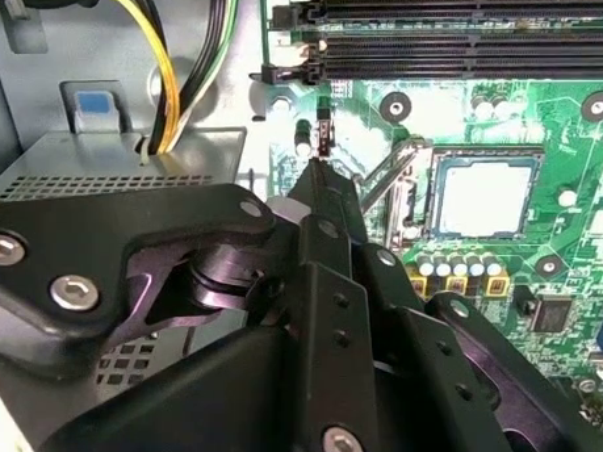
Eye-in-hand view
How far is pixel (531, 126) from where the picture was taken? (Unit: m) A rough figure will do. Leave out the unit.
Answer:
0.20
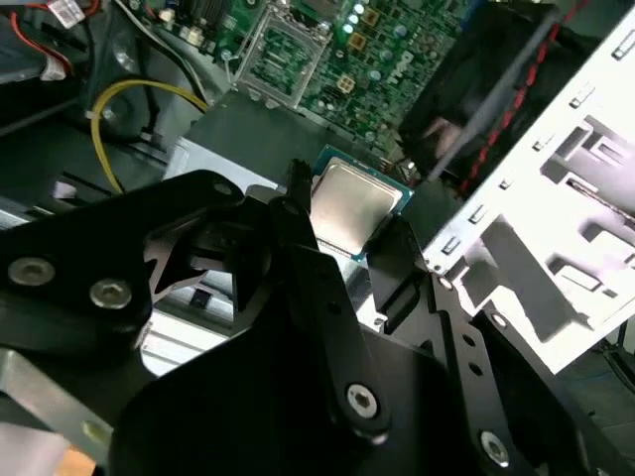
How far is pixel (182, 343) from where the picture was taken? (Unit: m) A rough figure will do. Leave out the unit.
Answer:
0.25
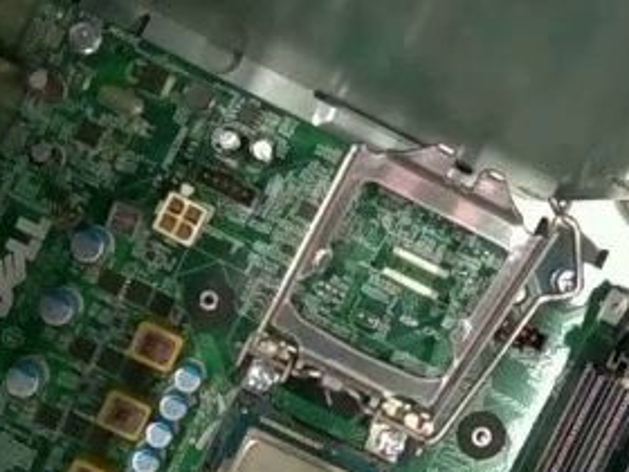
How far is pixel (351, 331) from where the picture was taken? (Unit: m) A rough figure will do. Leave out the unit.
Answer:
0.22
